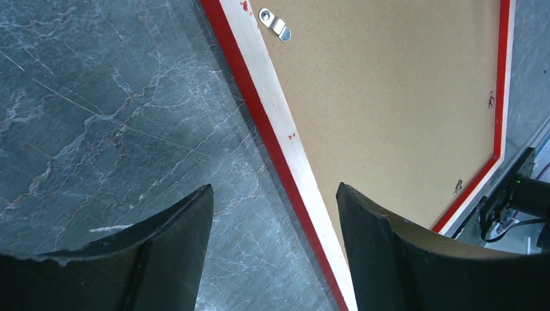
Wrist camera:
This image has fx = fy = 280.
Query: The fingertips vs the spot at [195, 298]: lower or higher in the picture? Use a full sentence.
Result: The fingertips are higher in the picture.
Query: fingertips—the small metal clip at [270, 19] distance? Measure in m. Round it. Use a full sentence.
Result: The distance from the fingertips to the small metal clip at [270, 19] is 0.10 metres.
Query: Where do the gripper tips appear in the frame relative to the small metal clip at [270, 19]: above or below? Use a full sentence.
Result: In the frame, the gripper tips are below the small metal clip at [270, 19].
